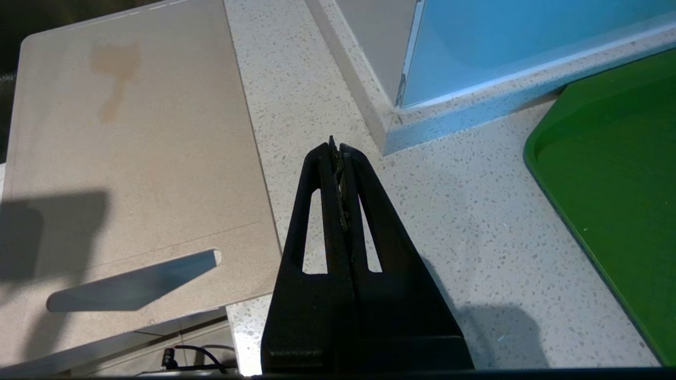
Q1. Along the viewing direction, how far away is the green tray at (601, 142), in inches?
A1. 13.1 inches

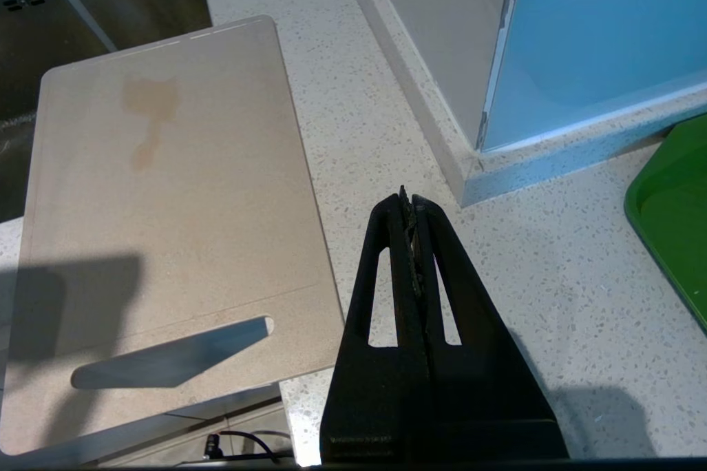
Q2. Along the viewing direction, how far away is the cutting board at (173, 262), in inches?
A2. 14.2 inches

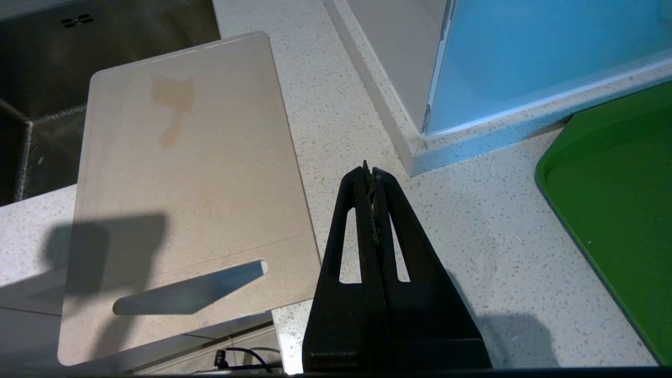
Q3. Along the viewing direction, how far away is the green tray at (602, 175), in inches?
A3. 13.0 inches

